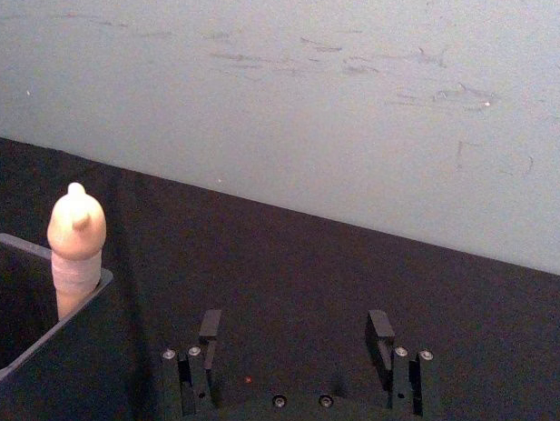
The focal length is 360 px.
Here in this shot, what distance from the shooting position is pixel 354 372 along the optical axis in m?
0.261

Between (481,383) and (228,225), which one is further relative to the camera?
(228,225)

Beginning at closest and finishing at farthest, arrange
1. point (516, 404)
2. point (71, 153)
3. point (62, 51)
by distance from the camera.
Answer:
1. point (516, 404)
2. point (62, 51)
3. point (71, 153)

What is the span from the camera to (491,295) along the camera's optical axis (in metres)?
0.333

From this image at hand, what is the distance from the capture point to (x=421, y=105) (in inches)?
13.13

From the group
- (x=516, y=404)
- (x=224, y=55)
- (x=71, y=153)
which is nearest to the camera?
(x=516, y=404)

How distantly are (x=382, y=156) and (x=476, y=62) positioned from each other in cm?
11.6

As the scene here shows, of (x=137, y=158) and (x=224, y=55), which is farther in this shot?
(x=137, y=158)

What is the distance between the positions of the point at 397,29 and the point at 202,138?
23.9 cm

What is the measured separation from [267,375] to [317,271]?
0.116 metres

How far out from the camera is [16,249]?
0.148 metres

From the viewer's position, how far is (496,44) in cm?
29.2

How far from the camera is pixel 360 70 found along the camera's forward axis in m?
0.335

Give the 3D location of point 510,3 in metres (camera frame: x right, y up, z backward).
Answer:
(0.180, 0.161, -0.276)

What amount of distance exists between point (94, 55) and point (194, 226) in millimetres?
241

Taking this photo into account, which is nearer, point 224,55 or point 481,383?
point 481,383

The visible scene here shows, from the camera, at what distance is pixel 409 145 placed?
0.355 meters

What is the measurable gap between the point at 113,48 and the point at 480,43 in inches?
14.87

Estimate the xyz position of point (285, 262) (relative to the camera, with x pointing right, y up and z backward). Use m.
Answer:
(0.005, -0.051, -0.350)

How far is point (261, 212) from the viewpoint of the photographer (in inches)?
16.40

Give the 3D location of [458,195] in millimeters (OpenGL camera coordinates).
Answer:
(183, 16, -365)

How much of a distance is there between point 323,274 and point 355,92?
178 millimetres

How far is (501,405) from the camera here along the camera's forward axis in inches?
9.75
